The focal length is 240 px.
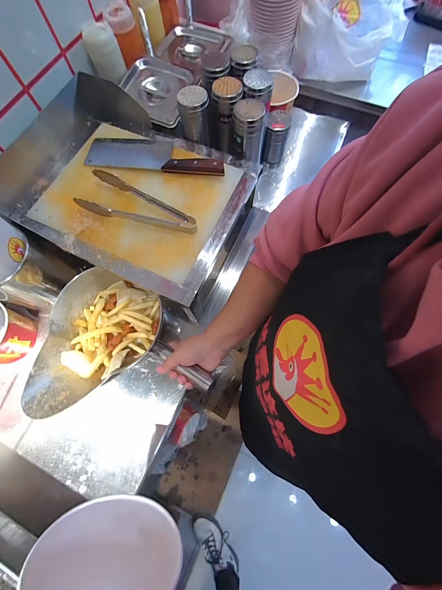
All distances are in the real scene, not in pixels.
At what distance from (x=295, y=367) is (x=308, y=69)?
0.813 metres

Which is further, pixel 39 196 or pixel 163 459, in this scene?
pixel 163 459

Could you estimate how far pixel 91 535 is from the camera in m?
0.262

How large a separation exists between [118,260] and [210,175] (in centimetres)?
24.8

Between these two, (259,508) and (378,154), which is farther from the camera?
(259,508)

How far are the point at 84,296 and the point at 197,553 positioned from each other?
1.126 m

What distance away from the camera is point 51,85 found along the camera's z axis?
1.696 ft

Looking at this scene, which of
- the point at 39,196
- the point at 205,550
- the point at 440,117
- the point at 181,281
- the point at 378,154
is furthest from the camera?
the point at 205,550

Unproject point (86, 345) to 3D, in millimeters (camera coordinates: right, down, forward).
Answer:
(-262, 98, 474)

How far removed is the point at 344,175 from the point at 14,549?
592 mm

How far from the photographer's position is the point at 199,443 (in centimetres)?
112.0

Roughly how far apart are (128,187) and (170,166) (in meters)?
0.093

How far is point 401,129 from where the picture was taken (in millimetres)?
180

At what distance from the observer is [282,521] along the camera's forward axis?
1.036 meters

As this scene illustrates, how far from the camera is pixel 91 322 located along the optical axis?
1.639 ft

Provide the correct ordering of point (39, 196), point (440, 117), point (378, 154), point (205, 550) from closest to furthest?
1. point (440, 117)
2. point (378, 154)
3. point (39, 196)
4. point (205, 550)

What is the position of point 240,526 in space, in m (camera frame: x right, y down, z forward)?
(0.082, 0.967, 1.021)

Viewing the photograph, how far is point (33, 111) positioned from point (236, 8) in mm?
553

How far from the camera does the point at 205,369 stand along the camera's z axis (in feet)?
1.379

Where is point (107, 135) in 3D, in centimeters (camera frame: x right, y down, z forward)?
(-25.1, -35.2, 53.9)

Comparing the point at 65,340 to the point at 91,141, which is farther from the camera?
the point at 91,141

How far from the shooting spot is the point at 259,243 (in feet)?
1.170

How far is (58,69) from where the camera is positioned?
0.508 metres
